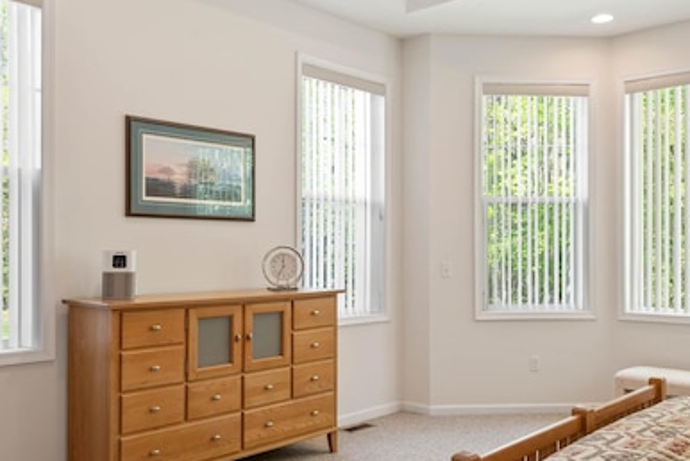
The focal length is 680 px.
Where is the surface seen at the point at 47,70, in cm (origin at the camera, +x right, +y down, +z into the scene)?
(-140, -75, 346)

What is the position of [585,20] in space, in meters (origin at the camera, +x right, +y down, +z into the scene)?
(1.71, -1.48, 4.89)

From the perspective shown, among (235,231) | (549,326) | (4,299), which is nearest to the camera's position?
(4,299)

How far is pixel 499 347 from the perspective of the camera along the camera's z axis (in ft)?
16.8

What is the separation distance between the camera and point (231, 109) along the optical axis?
4251 millimetres

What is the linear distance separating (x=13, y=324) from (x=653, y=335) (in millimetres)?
4174

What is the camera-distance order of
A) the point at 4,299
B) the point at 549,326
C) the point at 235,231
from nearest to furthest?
the point at 4,299
the point at 235,231
the point at 549,326

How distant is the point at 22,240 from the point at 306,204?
1.86 m

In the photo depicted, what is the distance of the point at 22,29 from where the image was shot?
342 cm

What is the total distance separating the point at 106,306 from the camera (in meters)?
3.10

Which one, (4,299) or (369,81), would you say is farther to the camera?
(369,81)

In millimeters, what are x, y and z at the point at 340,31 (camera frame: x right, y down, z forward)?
(-21, -1388, 4967)

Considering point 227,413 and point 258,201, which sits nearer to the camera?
point 227,413

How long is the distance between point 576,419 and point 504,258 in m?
3.11

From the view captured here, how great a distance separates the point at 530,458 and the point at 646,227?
11.8ft

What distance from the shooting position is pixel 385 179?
17.1 ft

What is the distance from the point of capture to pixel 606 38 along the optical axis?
5.27m

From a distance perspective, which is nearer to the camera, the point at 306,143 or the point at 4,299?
the point at 4,299

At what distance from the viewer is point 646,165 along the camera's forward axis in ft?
16.6

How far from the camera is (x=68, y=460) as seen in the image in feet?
11.0

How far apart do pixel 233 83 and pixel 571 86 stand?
103 inches

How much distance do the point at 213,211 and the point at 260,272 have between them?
0.50 m

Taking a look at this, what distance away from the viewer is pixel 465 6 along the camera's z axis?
4.67 m
